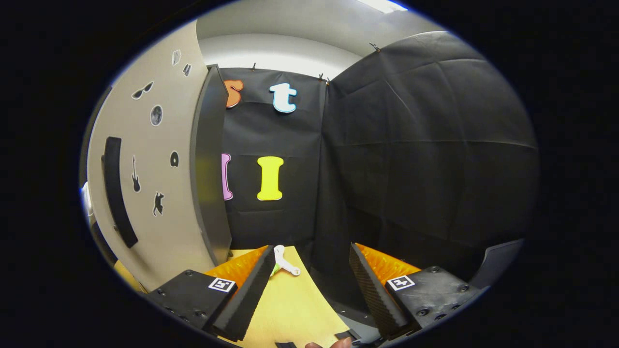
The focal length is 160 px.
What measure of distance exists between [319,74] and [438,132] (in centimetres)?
109.3

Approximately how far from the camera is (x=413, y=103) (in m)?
0.423

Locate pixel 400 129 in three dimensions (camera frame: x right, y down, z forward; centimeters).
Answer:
(35.0, -21.4, 50.2)

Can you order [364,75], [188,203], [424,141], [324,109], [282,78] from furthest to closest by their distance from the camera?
[324,109] → [282,78] → [364,75] → [424,141] → [188,203]

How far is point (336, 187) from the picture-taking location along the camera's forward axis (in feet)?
3.119

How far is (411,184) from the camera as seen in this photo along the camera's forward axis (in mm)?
471

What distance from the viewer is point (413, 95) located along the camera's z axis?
41.1cm

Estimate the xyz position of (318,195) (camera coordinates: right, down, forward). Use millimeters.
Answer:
(59, 143, 1095)

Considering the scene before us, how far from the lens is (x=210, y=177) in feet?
1.552

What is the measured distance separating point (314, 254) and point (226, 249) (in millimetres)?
832

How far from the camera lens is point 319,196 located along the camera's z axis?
1.078 metres

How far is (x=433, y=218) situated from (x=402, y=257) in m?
0.241

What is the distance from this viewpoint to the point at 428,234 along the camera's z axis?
0.382 m

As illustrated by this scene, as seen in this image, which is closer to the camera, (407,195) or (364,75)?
(407,195)

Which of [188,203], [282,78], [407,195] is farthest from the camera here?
[282,78]

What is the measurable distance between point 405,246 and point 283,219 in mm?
781

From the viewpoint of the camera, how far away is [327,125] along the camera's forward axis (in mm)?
1027

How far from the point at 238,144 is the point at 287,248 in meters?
0.753

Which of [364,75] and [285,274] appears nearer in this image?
[285,274]

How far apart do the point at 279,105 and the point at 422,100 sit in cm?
82.3

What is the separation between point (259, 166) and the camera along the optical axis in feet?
2.966

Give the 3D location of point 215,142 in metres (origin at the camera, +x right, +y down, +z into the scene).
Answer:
(-0.373, -0.157, 0.518)

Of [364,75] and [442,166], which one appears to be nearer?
[442,166]
